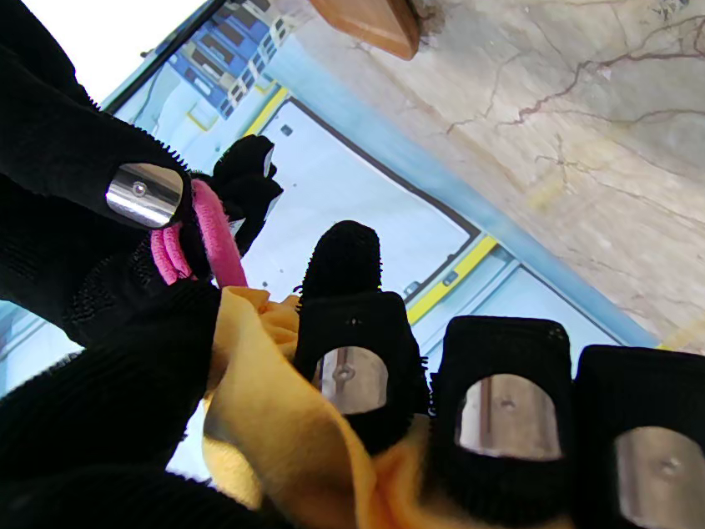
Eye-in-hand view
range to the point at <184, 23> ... 99.9 centimetres
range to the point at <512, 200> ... 46.3 centimetres
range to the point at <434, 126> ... 50.2 centimetres
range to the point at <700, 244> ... 22.5 centimetres
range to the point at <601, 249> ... 34.7 centimetres
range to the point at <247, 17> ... 93.3 centimetres
